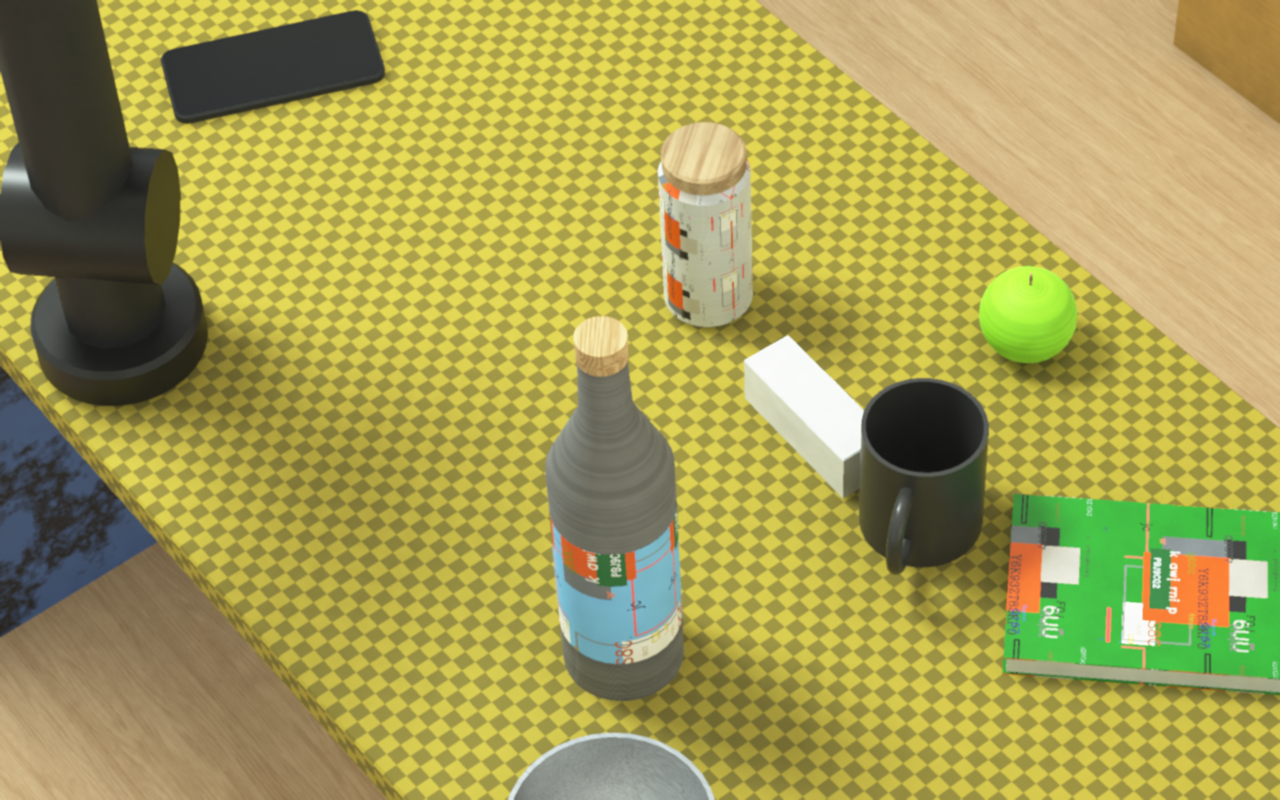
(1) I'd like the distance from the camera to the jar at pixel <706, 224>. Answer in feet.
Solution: 7.0 ft
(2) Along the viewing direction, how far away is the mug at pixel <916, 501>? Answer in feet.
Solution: 6.7 ft
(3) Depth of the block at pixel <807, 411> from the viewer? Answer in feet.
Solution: 6.9 ft
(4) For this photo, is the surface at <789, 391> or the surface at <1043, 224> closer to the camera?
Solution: the surface at <789, 391>
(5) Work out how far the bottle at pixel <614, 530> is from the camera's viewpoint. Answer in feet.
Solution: 6.2 ft
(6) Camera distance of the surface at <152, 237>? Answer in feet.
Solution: 6.9 ft
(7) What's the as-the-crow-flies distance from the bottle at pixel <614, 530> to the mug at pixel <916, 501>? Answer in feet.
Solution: 0.8 ft
